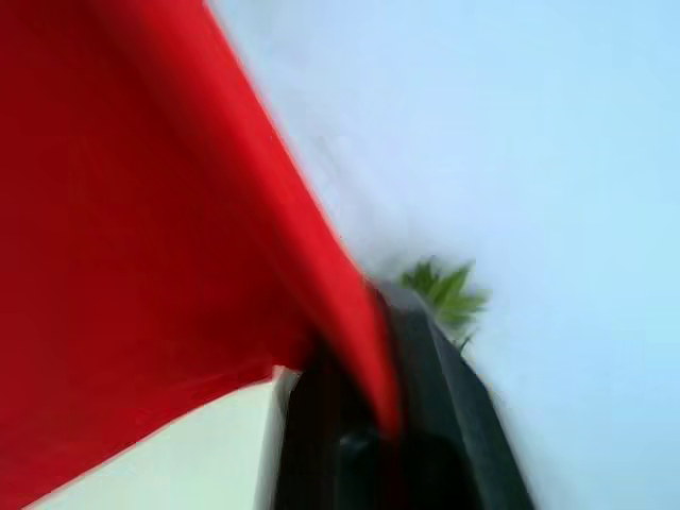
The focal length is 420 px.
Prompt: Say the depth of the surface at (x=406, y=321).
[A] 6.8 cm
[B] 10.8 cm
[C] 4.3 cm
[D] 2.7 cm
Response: A

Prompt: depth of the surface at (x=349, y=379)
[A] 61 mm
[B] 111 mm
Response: A

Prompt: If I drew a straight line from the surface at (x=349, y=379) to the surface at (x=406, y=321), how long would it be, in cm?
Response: 1.4 cm.

